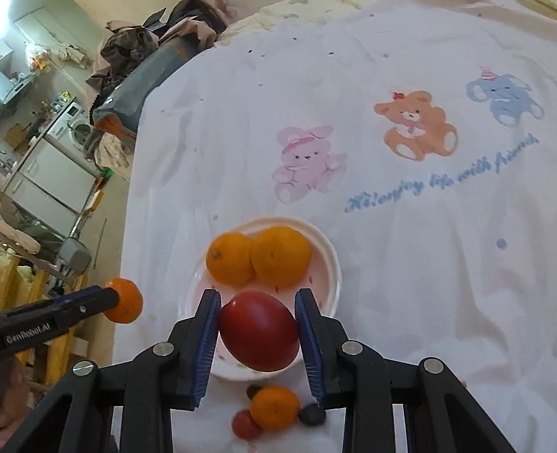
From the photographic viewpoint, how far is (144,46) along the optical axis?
0.677 m

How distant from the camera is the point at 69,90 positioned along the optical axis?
81.13 inches

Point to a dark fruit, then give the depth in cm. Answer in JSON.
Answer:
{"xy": [310, 414], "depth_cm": 19.9}

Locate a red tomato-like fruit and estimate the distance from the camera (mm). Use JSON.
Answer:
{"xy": [260, 330], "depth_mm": 109}

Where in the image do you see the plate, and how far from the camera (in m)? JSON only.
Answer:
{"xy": [326, 265], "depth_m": 0.278}

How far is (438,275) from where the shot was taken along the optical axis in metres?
0.223

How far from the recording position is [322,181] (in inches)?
13.81

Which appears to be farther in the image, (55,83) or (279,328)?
(55,83)

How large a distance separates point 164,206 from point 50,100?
3.064 m

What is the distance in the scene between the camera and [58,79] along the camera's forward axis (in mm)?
1921

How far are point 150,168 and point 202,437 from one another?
1.542 feet

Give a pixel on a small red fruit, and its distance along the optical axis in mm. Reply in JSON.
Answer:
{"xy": [245, 424], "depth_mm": 208}

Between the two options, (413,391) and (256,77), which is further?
(256,77)

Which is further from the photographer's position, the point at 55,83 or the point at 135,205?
the point at 55,83

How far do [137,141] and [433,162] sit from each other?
552 millimetres

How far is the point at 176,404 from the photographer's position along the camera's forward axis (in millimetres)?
64

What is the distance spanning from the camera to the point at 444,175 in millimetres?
269

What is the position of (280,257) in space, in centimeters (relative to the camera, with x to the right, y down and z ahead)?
(0.2, 3.1, 27.2)

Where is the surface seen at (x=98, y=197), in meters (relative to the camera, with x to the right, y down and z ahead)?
(-1.637, -0.265, 2.122)

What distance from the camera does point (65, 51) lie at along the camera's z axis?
1.802 meters

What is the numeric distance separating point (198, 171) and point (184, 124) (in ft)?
0.495
